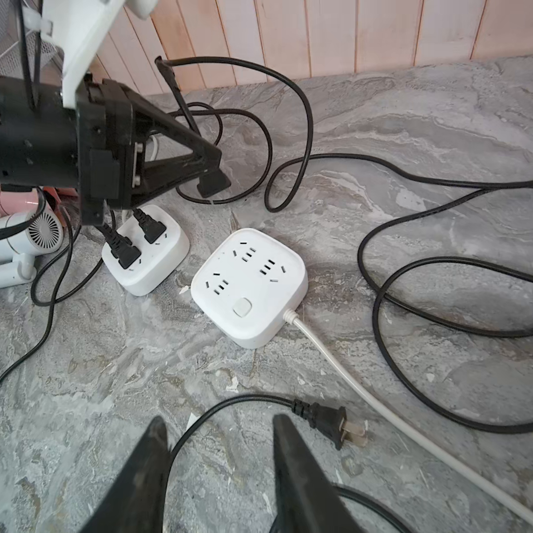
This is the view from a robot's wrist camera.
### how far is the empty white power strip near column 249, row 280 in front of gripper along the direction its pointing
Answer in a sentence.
Looking down the gripper's axis, the fingertips are behind the empty white power strip near column 249, row 280 by 18.9 cm.

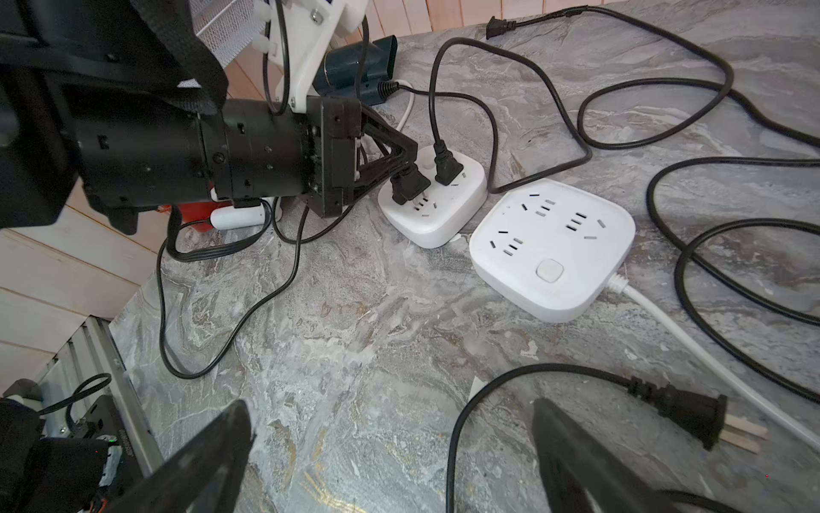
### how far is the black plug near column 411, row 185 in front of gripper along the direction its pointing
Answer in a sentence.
Looking down the gripper's axis, the fingertips are behind the black plug near column 411, row 185 by 21.5 cm.

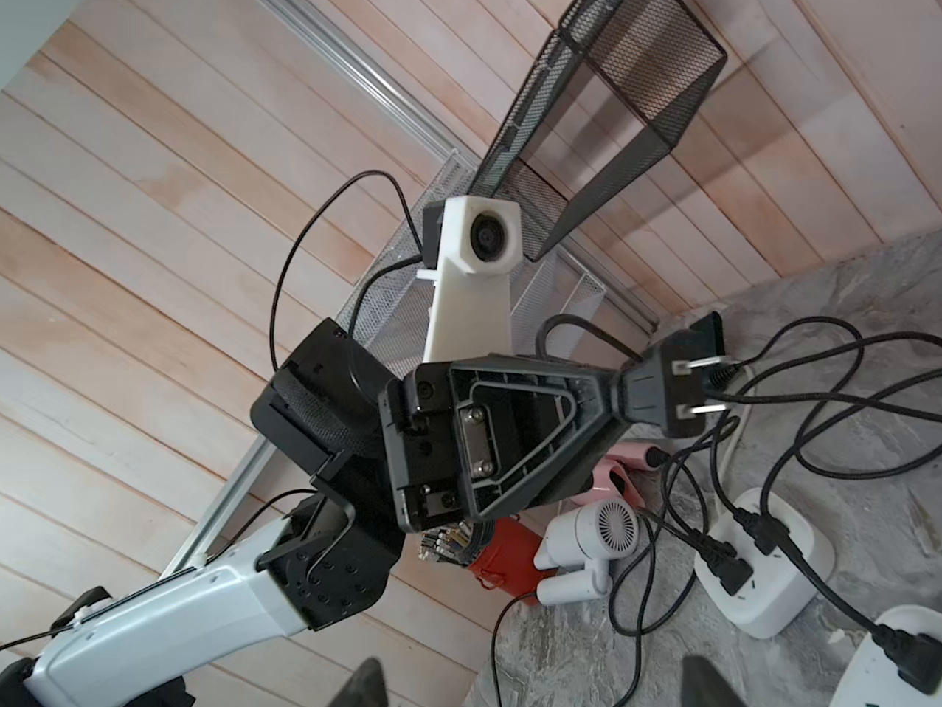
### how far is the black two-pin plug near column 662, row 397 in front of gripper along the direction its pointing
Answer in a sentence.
Looking down the gripper's axis, the fingertips are behind the black two-pin plug near column 662, row 397 by 7.9 cm.

